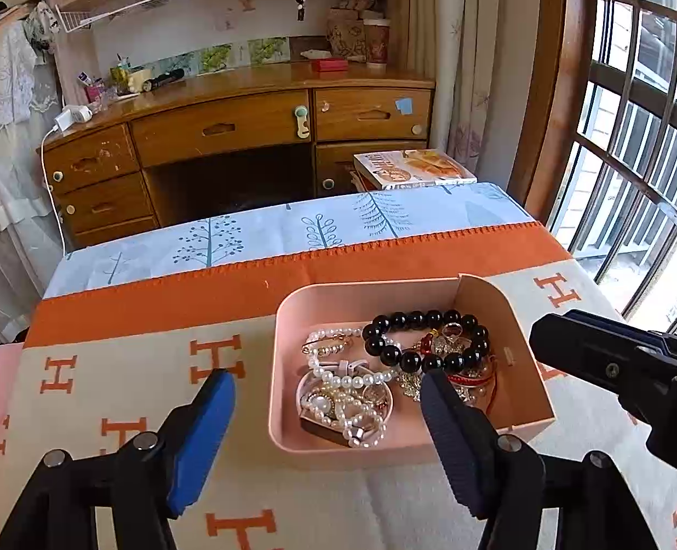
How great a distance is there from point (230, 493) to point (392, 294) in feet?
0.628

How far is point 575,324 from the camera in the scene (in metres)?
0.098

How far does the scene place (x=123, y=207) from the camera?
0.874 metres

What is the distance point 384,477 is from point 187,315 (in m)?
0.222

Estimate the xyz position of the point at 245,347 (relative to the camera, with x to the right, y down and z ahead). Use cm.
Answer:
(-7.7, 6.0, 26.9)

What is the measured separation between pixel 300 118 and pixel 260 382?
76.4 cm

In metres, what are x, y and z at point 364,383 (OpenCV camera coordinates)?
(0.018, 0.073, 0.219)

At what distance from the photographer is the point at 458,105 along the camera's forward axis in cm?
84.8

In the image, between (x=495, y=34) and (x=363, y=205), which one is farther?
(x=495, y=34)

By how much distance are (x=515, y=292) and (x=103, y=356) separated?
411 millimetres

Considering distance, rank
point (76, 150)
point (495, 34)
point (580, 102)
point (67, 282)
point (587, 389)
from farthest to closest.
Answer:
point (76, 150) → point (495, 34) → point (580, 102) → point (67, 282) → point (587, 389)

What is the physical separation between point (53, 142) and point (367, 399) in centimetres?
105.8

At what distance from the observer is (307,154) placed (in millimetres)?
974

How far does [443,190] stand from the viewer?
463 millimetres

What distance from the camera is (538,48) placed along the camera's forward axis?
552 mm

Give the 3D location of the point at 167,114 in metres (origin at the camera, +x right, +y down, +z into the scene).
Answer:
(-0.443, -0.429, 0.735)

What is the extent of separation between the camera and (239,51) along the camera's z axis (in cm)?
108.0

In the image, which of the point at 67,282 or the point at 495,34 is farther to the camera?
the point at 495,34

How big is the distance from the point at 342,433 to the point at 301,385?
0.047 metres

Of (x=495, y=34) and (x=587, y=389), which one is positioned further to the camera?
(x=495, y=34)

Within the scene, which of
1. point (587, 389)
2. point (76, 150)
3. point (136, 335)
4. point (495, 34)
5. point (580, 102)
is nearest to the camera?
point (587, 389)

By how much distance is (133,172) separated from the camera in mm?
810

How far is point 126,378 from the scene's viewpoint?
0.788 feet
